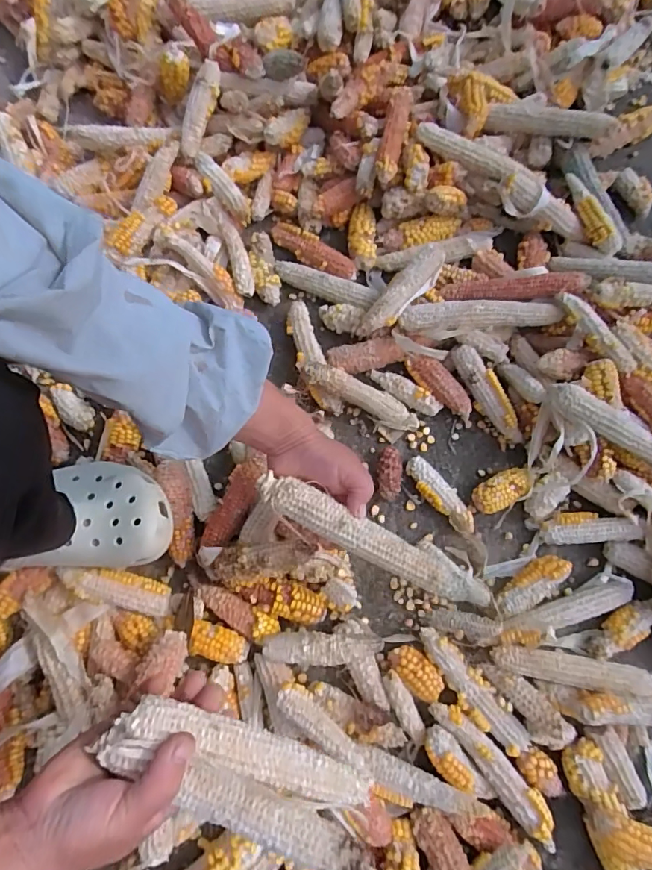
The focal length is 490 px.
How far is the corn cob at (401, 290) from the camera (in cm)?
60.8
